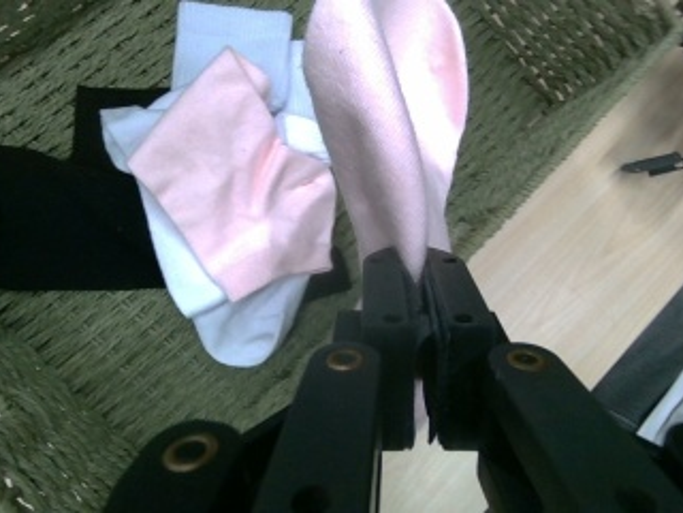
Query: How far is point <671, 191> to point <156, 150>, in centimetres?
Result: Just about 39.3 cm.
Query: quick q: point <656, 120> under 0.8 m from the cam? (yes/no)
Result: yes
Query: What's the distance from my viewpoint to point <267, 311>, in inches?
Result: 10.8 in.
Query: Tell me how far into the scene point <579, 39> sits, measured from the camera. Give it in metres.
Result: About 0.285 m from the camera.
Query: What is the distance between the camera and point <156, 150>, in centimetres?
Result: 24.5 cm.
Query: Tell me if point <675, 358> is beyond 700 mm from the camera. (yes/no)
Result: no
